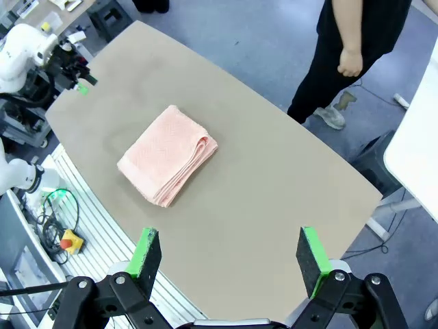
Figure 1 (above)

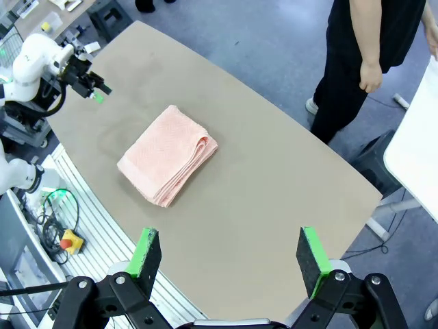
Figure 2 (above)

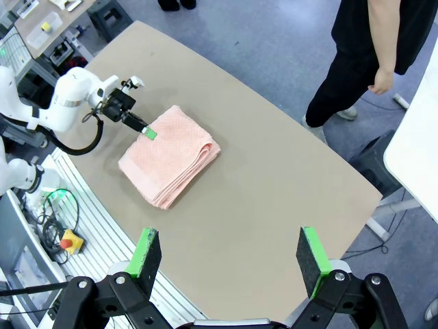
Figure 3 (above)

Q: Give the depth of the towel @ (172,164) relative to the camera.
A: 67.9 cm
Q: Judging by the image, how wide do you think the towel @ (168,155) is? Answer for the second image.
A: 25.2 cm
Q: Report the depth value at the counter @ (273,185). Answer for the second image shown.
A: 68.7 cm
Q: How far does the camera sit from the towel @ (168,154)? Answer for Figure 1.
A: 68.9 cm
